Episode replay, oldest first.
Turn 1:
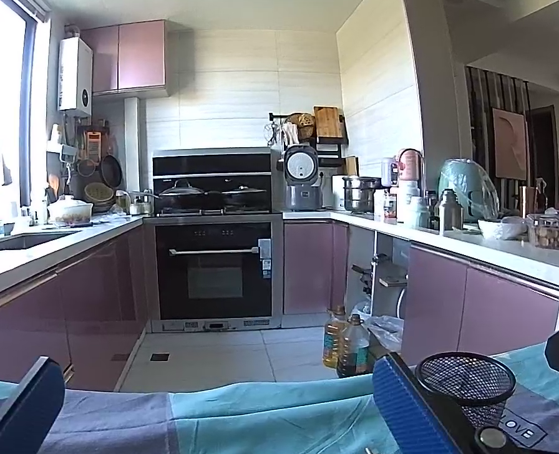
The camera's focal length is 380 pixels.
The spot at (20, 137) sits 7 feet from the camera.
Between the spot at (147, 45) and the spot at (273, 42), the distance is 3 feet.
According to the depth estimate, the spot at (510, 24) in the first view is 8 feet from the camera.
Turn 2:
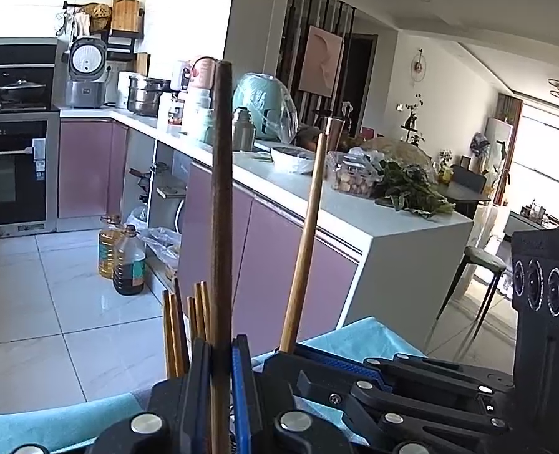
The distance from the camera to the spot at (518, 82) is 15 feet.
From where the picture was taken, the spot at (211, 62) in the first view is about 10 feet away.
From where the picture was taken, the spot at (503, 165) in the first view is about 11 feet away.
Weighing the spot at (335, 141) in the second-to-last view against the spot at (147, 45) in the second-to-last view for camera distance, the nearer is the spot at (147, 45) in the second-to-last view.
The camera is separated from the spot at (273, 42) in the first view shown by 10 feet.
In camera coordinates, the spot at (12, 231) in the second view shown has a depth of 7 feet.
